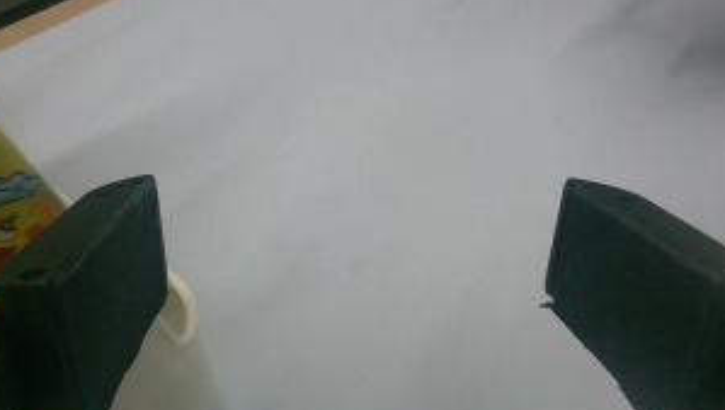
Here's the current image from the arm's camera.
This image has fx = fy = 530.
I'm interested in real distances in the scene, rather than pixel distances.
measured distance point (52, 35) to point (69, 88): 10 centimetres
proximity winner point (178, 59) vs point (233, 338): point (233, 338)
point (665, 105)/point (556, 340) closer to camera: point (556, 340)
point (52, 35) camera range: 39 centimetres
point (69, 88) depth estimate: 33 centimetres
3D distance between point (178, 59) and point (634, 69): 28 centimetres
